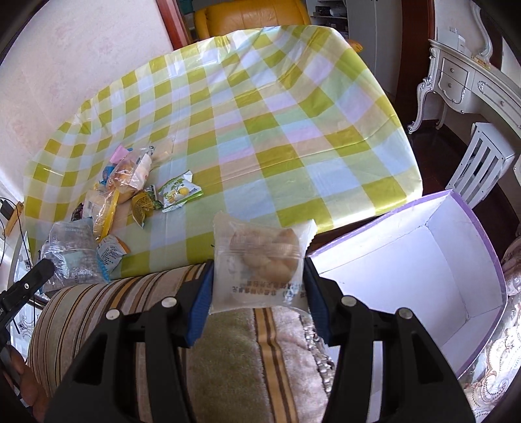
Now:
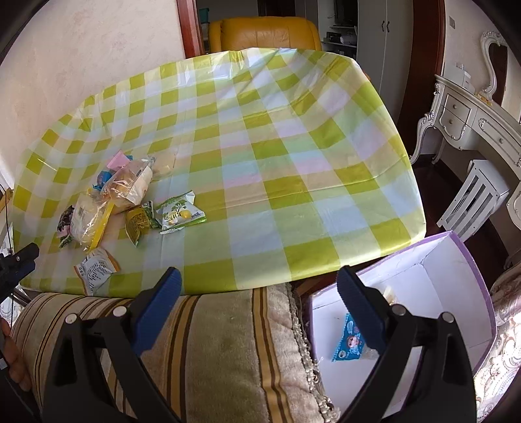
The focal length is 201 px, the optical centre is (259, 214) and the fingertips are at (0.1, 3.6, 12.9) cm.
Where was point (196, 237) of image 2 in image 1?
[196, 211]
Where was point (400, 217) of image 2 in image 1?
[394, 175]
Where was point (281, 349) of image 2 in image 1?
[278, 305]
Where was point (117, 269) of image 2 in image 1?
[127, 252]
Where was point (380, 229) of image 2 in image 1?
[373, 188]
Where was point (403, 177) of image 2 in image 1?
[393, 136]
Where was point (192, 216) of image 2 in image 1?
[189, 191]
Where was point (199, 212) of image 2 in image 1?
[196, 187]
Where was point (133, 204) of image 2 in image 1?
[136, 189]
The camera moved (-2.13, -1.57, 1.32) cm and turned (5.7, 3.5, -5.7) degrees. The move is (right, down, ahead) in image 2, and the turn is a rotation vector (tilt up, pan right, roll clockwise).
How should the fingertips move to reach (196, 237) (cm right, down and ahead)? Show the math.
Match in image 1: (196, 211)
Lens distortion: small
Corrected for the turn = (196, 211) rotated by (-5.7, -3.5, 5.7) degrees = (182, 224)
Parallax in x = 182 − 196 = -14 px
Pixels from centre = 182 − 259 = -77 px
Depth = (focal length × move right − pixels from centre × move ahead) ÷ parallax = (201 × (-2.13) − (-77) × 1.32) ÷ (-14) = (-428.13 − (-101.64)) ÷ (-14) = -326.49 ÷ (-14) = 23.3 cm
Right of the camera ≈ -7.6 cm
Down from the camera ≈ 2.8 cm
Offset = (right, down, depth) − fingertips = (-7.6, 2.8, 23.3) − (0.1, 3.6, 12.9) = (-7.7, -0.8, 10.4) cm
Between the fingers? no
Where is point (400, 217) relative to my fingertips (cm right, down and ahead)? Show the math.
Match in image 1: (394, 175)
Lens distortion: too large to triangulate
Estimated depth ≈ 22.8 cm
Right of the camera ≈ 19.5 cm
Down from the camera ≈ 0.4 cm
Offset = (right, down, depth) − fingertips = (19.5, 0.4, 22.8) − (0.1, 3.6, 12.9) = (19.4, -3.2, 9.9) cm
Between the fingers? no
